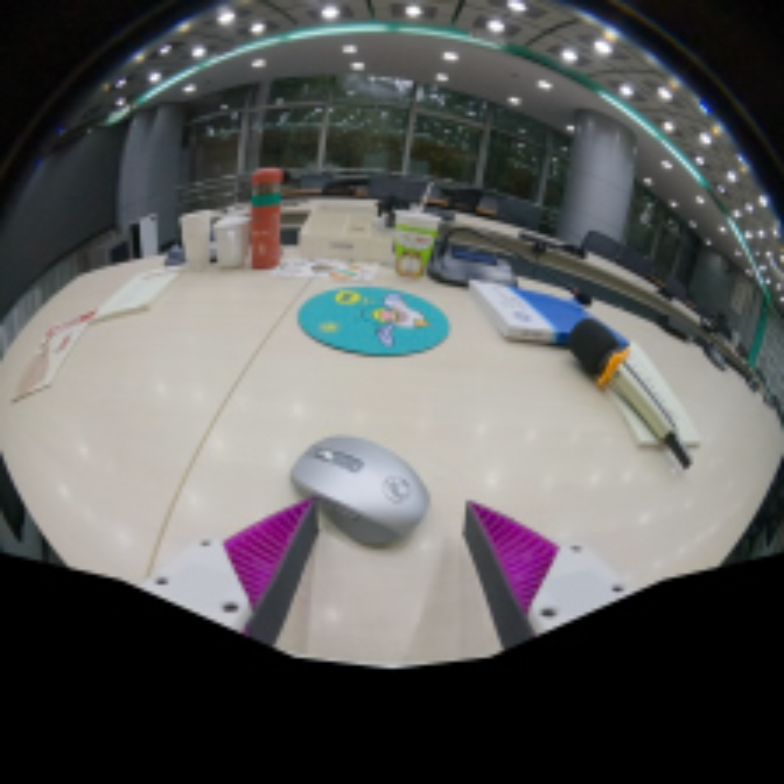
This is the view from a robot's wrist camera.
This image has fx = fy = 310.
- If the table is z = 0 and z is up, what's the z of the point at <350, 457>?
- around 1.3 inches
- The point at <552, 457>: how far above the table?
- around 0.0 inches
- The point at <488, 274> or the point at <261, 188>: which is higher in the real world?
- the point at <261, 188>
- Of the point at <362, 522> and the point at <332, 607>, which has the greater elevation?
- the point at <362, 522>
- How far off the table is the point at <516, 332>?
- around 0.6 inches
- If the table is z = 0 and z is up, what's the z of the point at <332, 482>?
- around 1.2 inches
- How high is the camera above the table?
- around 7.7 inches
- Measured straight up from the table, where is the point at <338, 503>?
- around 1.1 inches
